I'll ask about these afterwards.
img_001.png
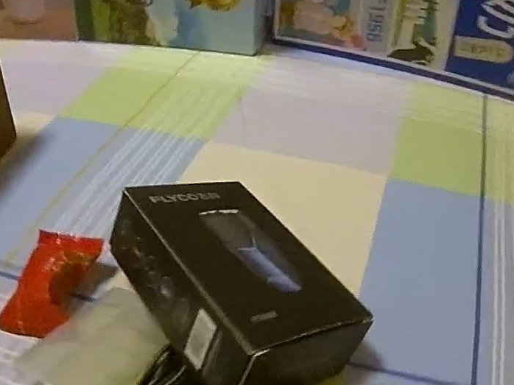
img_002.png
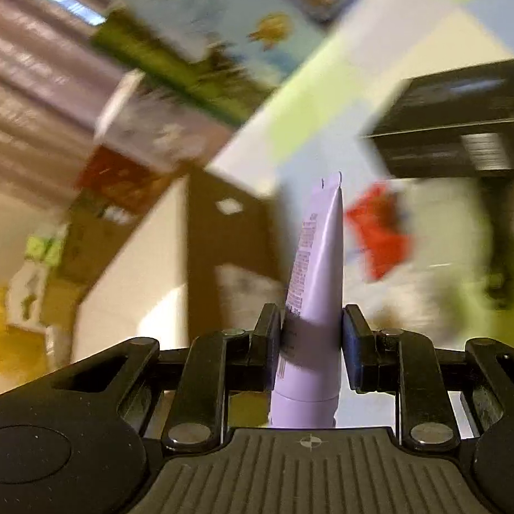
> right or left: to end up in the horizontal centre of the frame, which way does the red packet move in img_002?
Left
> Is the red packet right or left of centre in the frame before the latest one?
Left
